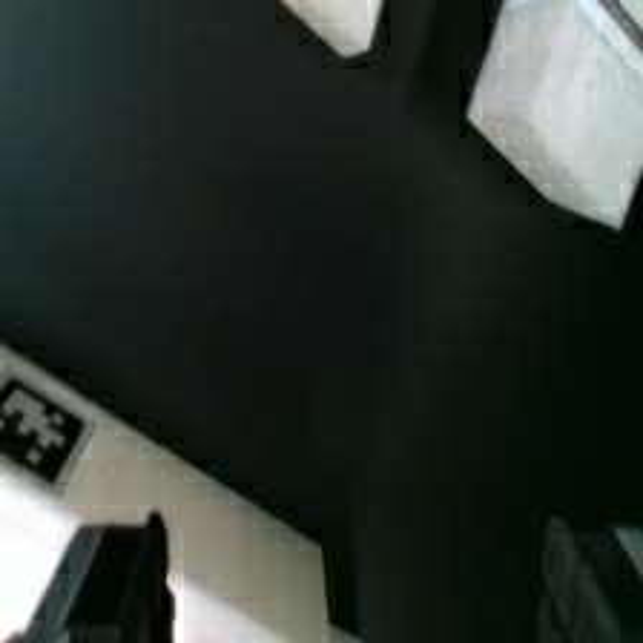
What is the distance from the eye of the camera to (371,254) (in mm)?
134

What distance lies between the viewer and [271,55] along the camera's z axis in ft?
0.403

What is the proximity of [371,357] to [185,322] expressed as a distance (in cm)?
5.5

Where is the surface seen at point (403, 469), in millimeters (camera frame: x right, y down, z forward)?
(25, 28, 146)

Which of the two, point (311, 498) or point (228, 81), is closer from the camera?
point (228, 81)

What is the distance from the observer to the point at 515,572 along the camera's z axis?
0.517 feet

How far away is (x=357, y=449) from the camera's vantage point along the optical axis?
0.469 feet

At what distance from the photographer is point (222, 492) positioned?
0.138 m

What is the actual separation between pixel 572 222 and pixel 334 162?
0.075 m

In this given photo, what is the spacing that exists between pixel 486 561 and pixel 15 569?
14.9 centimetres

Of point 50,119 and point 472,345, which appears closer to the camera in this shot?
point 50,119

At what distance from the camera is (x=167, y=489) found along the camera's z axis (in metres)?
0.128

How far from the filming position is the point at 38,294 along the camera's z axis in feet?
0.409

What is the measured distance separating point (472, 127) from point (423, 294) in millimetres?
31

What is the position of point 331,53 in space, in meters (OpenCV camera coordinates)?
(0.001, -0.041, 0.124)

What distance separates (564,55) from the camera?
3.99 inches

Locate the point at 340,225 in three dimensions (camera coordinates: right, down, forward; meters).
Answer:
(0.004, -0.015, 0.132)

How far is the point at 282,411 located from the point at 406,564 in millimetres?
52

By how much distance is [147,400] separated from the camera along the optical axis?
0.431 ft

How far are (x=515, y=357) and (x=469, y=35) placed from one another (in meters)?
0.058
